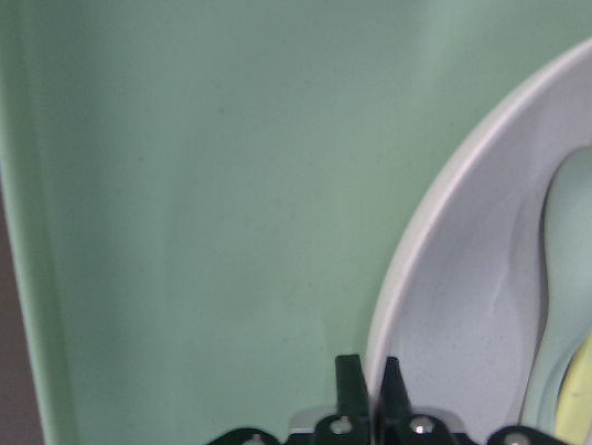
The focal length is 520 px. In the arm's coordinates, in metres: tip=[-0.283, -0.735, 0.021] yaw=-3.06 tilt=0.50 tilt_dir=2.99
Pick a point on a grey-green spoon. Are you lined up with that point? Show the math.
Grey-green spoon: pixel (588, 215)
Spot straight below the gripper: (343, 365)
Error right in the image: about 0.085 m
Error up in the image: about 0.045 m
Image right, in the arm's axes = (cos(yaw), sin(yaw)) = (cos(-3.06), sin(-3.06)) = (-0.997, -0.082)
Image up, in the arm's axes = (-sin(yaw), cos(yaw)) = (0.082, -0.997)
Move = error right * image right + error up * image up = 0.085 * (-0.997, -0.082) + 0.045 * (0.082, -0.997) = (-0.081, -0.052) m
New position = tip + move = (-0.283, -0.735) + (-0.081, -0.052) = (-0.364, -0.787) m
Length of the move = sqrt((-0.081)^2 + (-0.052)^2) = 0.096 m
Lined up (within 0.02 m)? 0.096 >= 0.02, so no
